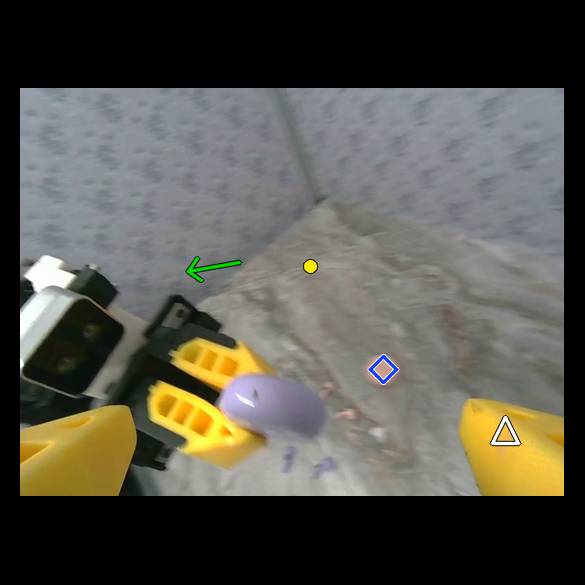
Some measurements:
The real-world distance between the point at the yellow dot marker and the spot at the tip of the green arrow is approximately 31.3 centimetres.
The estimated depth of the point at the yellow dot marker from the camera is 76.1 centimetres.
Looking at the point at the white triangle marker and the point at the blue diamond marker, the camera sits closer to the point at the white triangle marker.
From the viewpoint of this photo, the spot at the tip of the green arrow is 84.0 centimetres away.
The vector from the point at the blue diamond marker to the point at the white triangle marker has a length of 44.7 centimetres.
